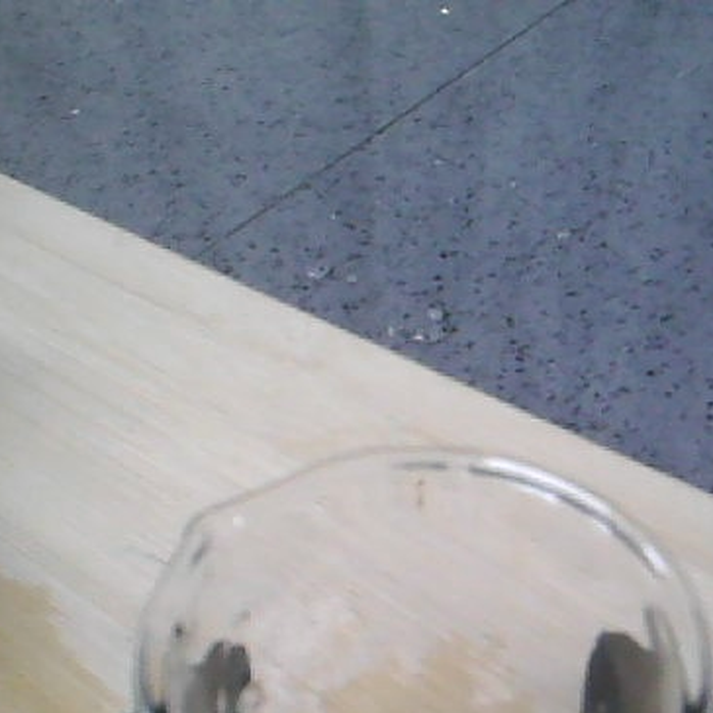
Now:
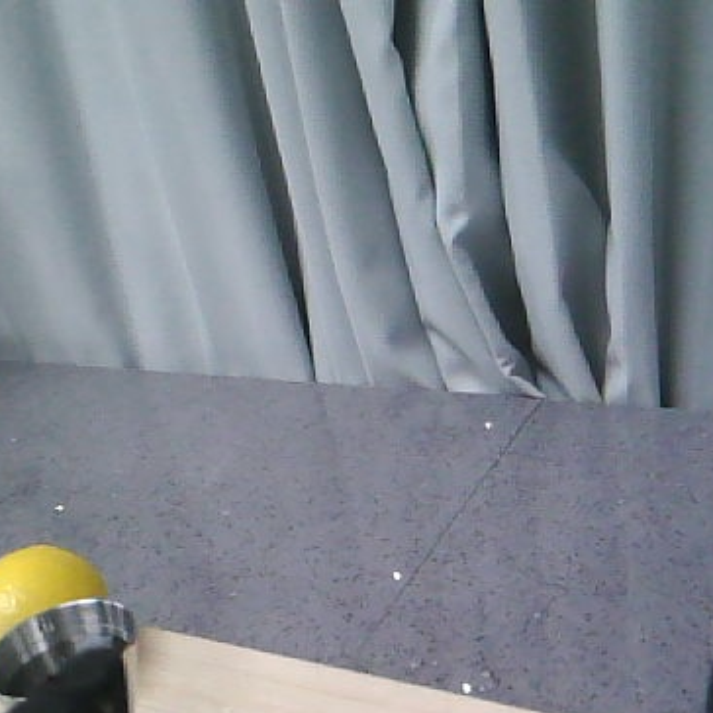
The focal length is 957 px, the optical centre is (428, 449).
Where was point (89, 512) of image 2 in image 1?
out of view
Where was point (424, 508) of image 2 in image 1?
[430, 43]
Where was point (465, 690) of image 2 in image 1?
[384, 333]
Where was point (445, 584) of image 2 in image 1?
[420, 159]
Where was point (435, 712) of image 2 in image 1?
[299, 357]
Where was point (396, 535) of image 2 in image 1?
[369, 74]
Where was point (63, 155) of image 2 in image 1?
out of view
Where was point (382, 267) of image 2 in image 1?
out of view
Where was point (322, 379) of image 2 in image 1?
out of view
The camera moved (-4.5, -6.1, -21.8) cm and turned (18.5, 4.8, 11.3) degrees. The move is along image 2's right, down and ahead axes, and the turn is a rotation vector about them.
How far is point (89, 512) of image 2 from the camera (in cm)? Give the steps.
Same point in image 1: out of view, so can't triangulate
Depth ≈ 65.5 cm
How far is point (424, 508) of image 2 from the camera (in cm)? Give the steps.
Same point in image 1: (430, 43)
Lens distortion: small
With the camera's turn undone = (430, 43) rotated by (-18.5, -4.8, -11.3) degrees = (307, 385)
Parallax in y = 385 - 508 = -123 px
Pixels from centre = 385 - 449 = -64 px
Depth = (focal length * move down - pixels from centre * move ahead) / parallax = (957 * (-6.1) - (-64) * (-21.8)) / (-123) = (-5837.7 - 1395.2) / (-123) = -7232.9 / (-123) = 58.8 cm
